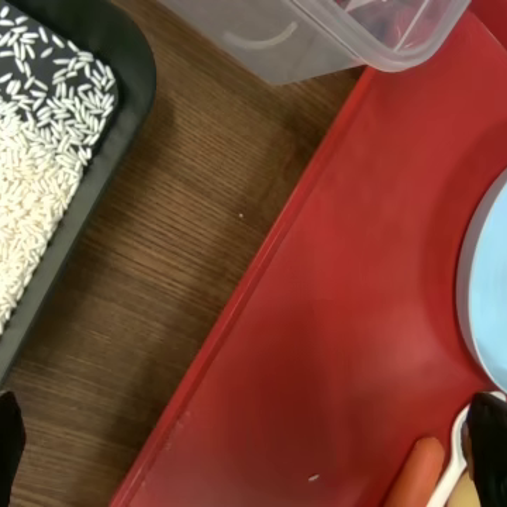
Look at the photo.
Operator: Homework: in the wrist camera image, how far above or below the gripper axis is the carrot at (420, 472)? Use mm.
Robot: 177 mm down.
Operator: Lateral shift needed to align the end effector with the red tray at (335, 373)? Use mm.
Robot: 53 mm right.
Operator: lateral delta fingertips to the carrot at (420, 472)
Use mm.
Robot: 110 mm right.
Operator: How far must the jaws travel forward to reach the level of the carrot at (420, 472)? Use mm.
Robot: 126 mm.
